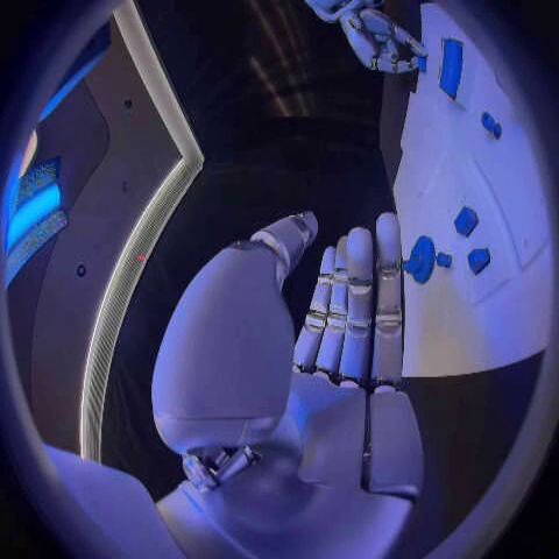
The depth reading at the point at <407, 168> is 239 mm.
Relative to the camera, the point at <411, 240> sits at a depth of 233 mm.
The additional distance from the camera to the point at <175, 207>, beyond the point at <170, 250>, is 230 mm.
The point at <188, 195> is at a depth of 1255 mm.
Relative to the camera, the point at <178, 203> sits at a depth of 1267 mm.
